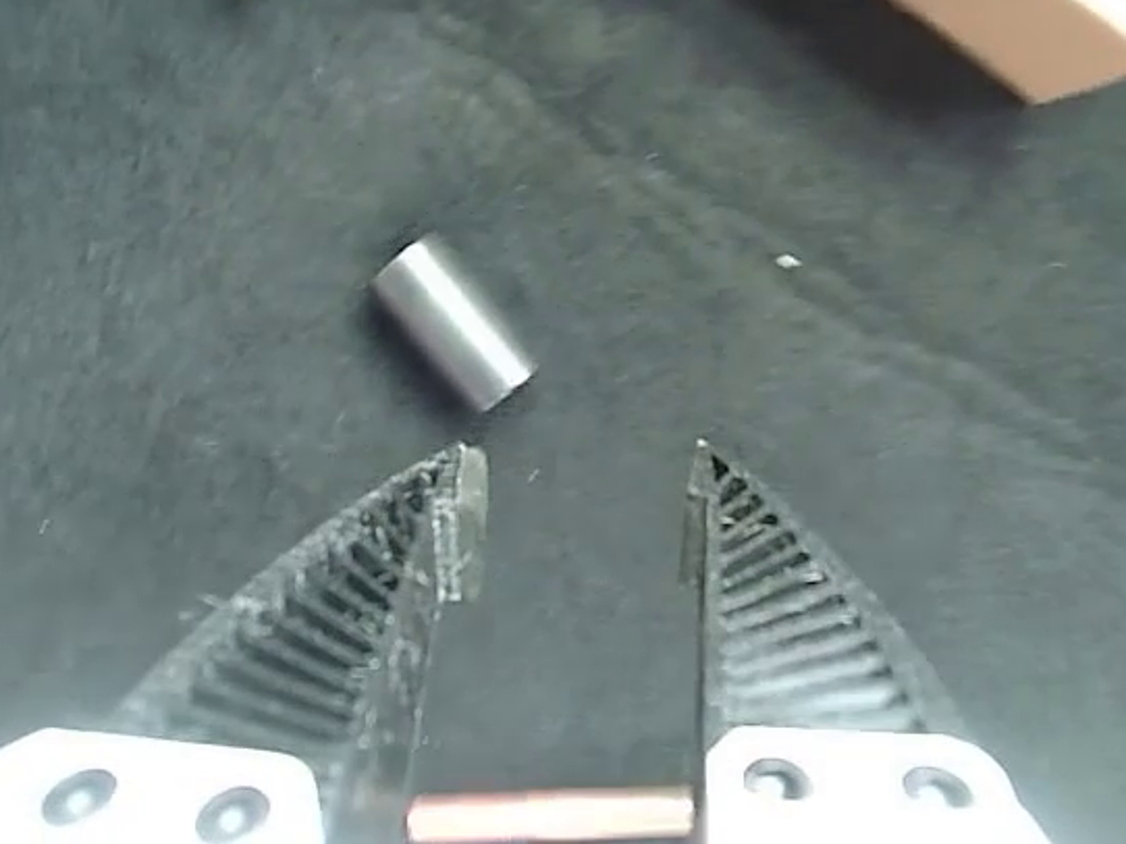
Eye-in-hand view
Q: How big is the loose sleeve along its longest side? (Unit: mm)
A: 36 millimeters
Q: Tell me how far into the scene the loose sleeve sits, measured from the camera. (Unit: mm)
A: 191 millimeters
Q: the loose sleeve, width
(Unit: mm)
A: 18 millimeters
